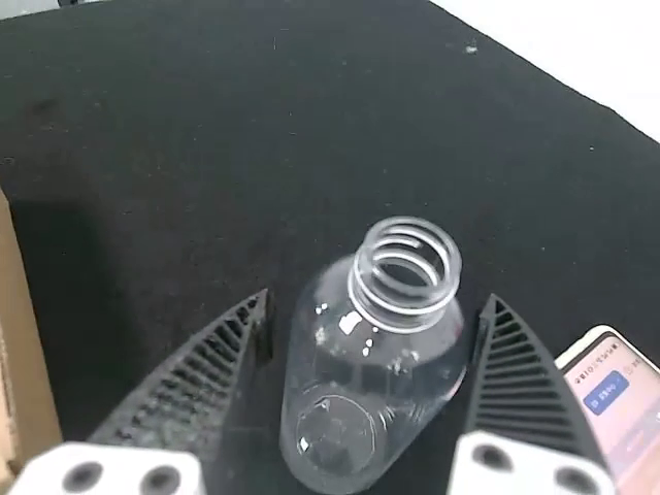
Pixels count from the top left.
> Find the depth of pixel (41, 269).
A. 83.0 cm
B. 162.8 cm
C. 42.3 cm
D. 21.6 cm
D
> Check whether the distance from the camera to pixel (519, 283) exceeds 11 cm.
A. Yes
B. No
A
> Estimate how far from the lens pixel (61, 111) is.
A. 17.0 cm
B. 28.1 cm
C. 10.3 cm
B
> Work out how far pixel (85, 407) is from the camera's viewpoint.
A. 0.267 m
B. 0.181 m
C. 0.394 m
B
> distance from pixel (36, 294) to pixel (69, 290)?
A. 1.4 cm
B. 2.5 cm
A
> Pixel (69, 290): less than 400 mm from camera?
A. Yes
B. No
A
